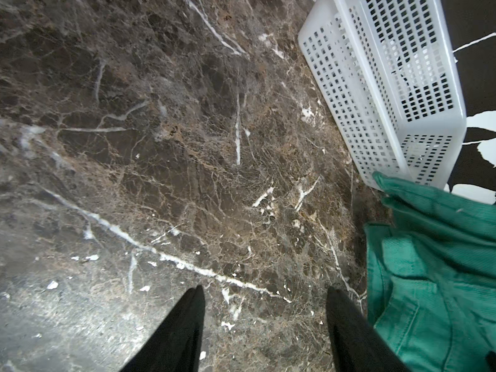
forward fingertip travel left to the fabric at column 470, row 265: 4.0 inches
lateral move to align with the fabric at column 470, row 265: right: 8.6 inches
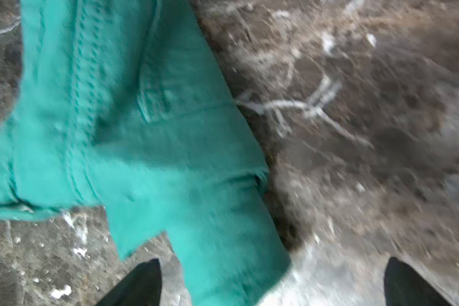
forward fingertip travel left to the fabric at column 126, row 132: 2.7 inches
lateral move to align with the fabric at column 126, row 132: left: 3.2 inches
